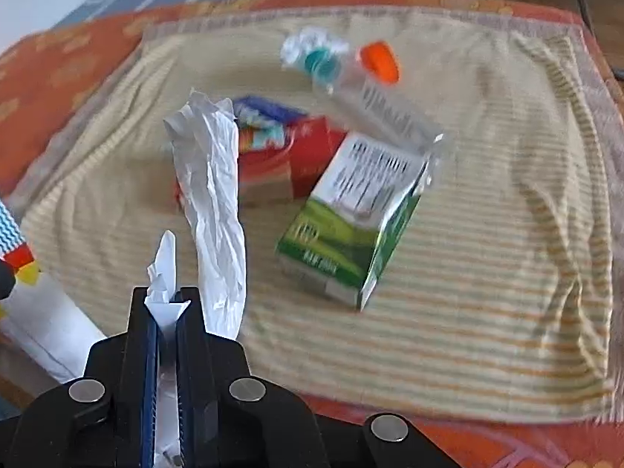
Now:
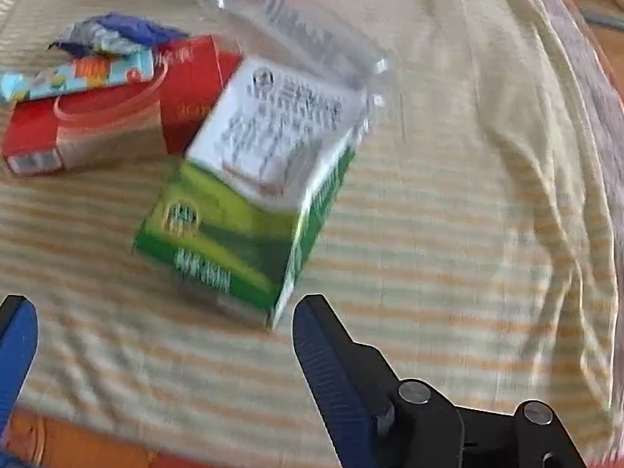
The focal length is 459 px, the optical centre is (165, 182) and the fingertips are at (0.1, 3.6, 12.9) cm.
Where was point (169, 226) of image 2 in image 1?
[299, 236]
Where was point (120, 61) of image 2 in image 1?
[261, 132]
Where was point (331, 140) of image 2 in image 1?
[401, 186]
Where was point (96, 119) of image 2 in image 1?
[244, 173]
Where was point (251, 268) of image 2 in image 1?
[349, 262]
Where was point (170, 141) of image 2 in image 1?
[296, 189]
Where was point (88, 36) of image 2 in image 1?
[235, 113]
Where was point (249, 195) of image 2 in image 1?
[349, 219]
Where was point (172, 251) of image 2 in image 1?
[301, 251]
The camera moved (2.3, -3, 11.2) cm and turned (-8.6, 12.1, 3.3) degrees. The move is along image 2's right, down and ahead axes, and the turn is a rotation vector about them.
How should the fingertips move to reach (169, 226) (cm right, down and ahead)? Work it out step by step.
Same point in image 1: (299, 236)
Lens distortion: small
Without the rotation = (299, 236) rotated by (8.6, -12.1, -3.3) degrees = (199, 161)
Disparity in y = 161 - 226 = -65 px
Pixels from centre = 161 - 182 = -21 px
Depth = (focal length × move down - pixels from centre × move ahead) / disparity = (459 × (-3) - (-21) × 11.2) / (-65) = (-1377 - (-235.2)) / (-65) = -1141.8 / (-65) = 17.6 cm
Right of the camera = (x - centre x) × depth / focal length = (169 - 165) × 17.6 / 459 = 0.2 cm
Down from the camera = (y - centre y) × depth / focal length = (226 - 182) × 17.6 / 459 = 1.7 cm
From the fingertips = (right, down, depth) - fingertips = (0.2, 1.7, 17.6) - (0.1, 3.6, 12.9) = (0.1, -1.9, 4.7) cm
Is that point where the fingertips would close? no
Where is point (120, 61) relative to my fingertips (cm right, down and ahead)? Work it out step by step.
Same point in image 1: (261, 132)
Lens distortion: too large to triangulate
Depth ≈ 27.6 cm
Right of the camera ≈ -2.8 cm
Down from the camera ≈ -7.5 cm
From the fingertips = (right, down, depth) - fingertips = (-2.8, -7.5, 27.6) - (0.1, 3.6, 12.9) = (-2.9, -11.1, 14.7) cm
Is that point where the fingertips would close? no
